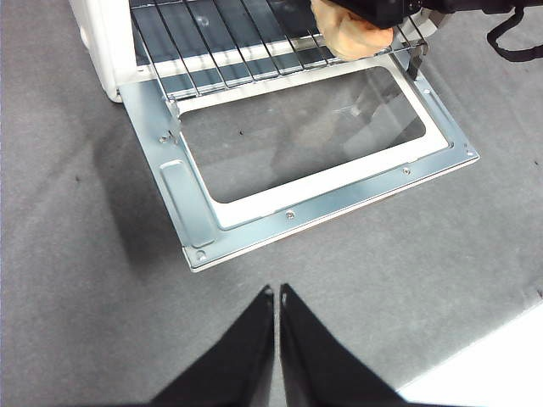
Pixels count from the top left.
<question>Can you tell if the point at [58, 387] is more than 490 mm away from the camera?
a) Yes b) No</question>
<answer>b</answer>
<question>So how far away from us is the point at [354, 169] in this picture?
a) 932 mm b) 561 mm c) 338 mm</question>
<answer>c</answer>
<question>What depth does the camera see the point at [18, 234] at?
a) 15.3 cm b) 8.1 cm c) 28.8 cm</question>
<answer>c</answer>
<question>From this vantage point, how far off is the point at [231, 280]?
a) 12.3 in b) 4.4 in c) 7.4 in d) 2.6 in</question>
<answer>a</answer>
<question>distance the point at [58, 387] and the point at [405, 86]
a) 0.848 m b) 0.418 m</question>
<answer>b</answer>
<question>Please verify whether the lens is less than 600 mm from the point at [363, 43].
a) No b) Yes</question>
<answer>b</answer>
